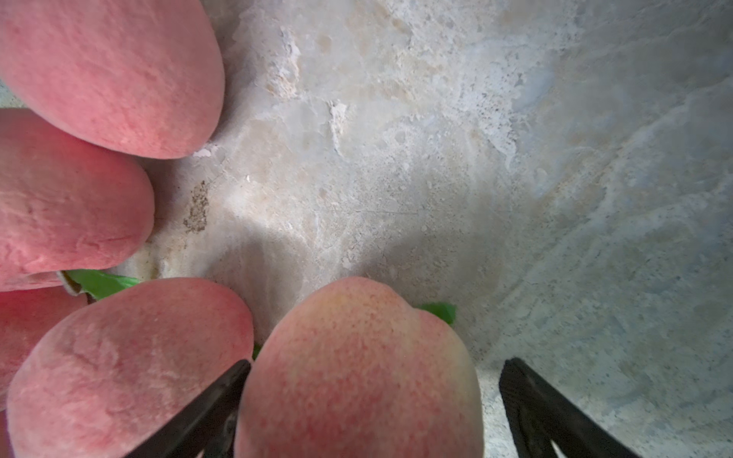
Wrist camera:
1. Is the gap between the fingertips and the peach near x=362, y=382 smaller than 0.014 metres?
no
